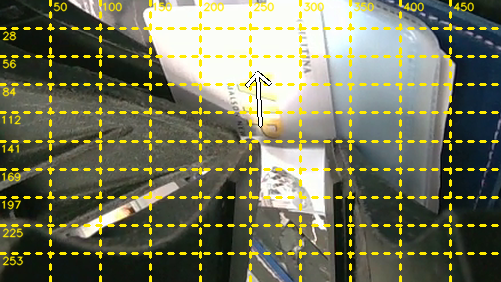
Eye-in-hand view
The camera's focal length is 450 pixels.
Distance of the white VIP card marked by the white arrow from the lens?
roughly 139 mm
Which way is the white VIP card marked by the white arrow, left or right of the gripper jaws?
left
